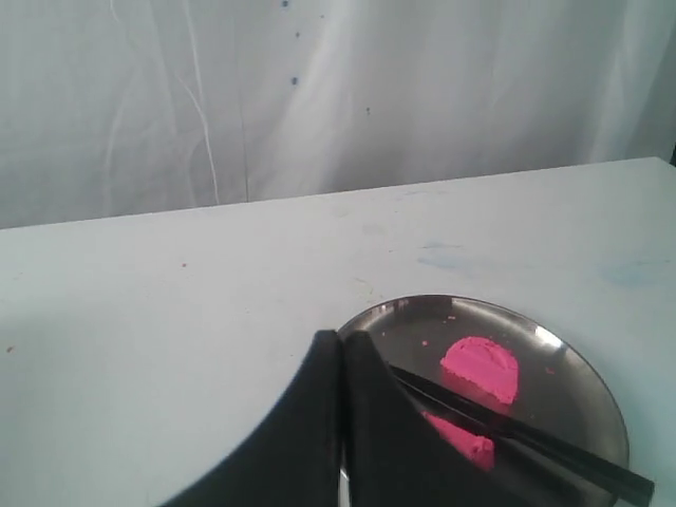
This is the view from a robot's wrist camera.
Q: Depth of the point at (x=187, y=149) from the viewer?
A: About 81.5 cm.
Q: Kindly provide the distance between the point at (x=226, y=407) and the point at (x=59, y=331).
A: I'd say 20.6 cm.
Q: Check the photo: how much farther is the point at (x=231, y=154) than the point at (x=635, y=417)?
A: 39.2 cm, approximately.
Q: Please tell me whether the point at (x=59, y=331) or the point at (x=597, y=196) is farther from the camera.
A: Farther: the point at (x=597, y=196)
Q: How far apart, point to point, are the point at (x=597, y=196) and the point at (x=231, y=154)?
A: 57.4 cm or so.
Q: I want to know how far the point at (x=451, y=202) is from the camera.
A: 78.8 cm from the camera.
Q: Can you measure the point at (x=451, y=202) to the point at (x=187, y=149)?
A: My estimate is 41.7 cm.
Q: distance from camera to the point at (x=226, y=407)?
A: It's roughly 46.0 cm from the lens.
